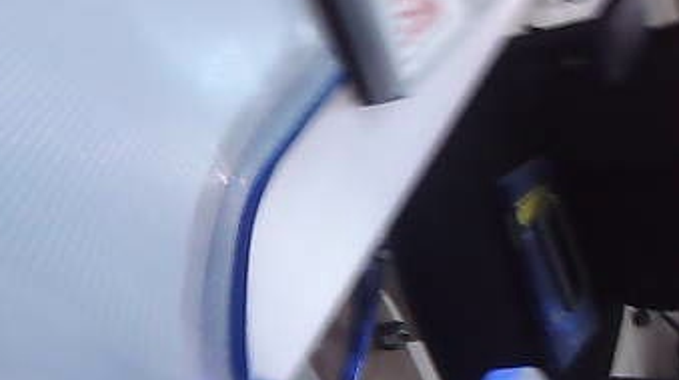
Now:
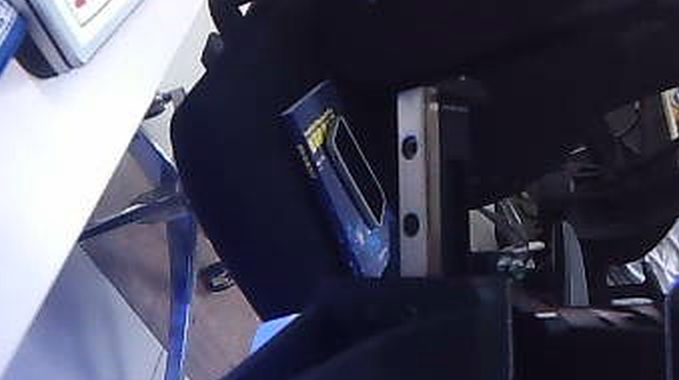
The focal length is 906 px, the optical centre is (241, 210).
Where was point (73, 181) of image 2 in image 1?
[371, 198]
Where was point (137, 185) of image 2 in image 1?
hidden
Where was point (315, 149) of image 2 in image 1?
[523, 221]
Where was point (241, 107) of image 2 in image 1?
[457, 169]
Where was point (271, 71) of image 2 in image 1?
[492, 139]
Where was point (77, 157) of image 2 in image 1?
[376, 178]
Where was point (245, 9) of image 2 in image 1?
hidden
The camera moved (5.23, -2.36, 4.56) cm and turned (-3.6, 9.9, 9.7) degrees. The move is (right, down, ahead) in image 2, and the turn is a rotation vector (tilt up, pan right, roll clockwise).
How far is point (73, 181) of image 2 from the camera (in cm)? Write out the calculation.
In image 1: (371, 198)
Lens distortion: small
Corrected for the turn = (371, 198) rotated by (3.6, -9.9, -9.7) degrees = (206, 133)
Shift in x = 206 - 73 = 133 px
Pixels from centre = 206 - 241 = -35 px
Depth = (focal length * move right - pixels from centre * move ahead) / shift = (906 * 5.23 - (-35) * 4.56) / 133 = (4738.38 - (-159.6)) / 133 = 4897.98 / 133 = 36.8 cm
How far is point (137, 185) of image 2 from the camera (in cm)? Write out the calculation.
In image 1: hidden, so can't triangulate
Depth ~ 153.4 cm
